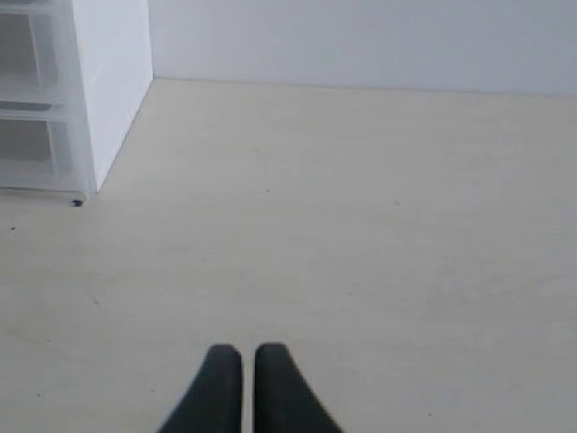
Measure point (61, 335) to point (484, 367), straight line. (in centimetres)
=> about 24.4 centimetres
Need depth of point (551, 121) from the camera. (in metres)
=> about 0.637 metres
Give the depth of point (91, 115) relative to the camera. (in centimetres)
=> about 45.1 centimetres
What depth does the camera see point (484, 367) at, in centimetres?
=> about 35.9 centimetres
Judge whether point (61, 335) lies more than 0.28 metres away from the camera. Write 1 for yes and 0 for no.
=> 1
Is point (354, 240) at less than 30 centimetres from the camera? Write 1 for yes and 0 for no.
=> 0
